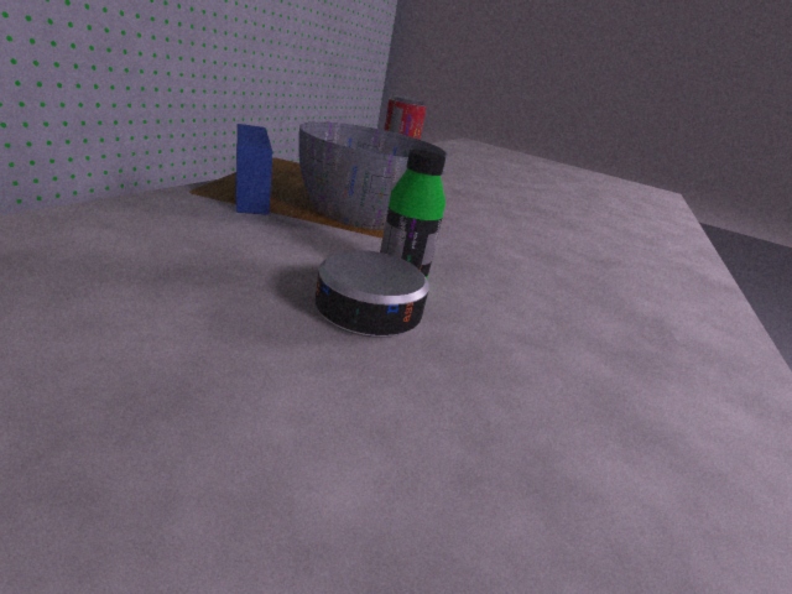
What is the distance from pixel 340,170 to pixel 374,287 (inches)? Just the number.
8
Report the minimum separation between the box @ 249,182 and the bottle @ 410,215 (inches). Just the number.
6
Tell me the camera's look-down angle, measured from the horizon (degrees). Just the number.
27
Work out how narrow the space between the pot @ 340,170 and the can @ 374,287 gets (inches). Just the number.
5
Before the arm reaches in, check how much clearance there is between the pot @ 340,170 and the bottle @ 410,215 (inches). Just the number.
3
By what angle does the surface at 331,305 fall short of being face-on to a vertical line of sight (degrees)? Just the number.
90
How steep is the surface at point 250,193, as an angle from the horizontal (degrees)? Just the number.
90
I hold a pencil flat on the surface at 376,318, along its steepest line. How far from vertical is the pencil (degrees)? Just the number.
0
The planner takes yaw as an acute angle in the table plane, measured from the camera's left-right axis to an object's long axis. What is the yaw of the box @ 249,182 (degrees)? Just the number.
73
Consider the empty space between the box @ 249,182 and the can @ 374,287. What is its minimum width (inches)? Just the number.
7
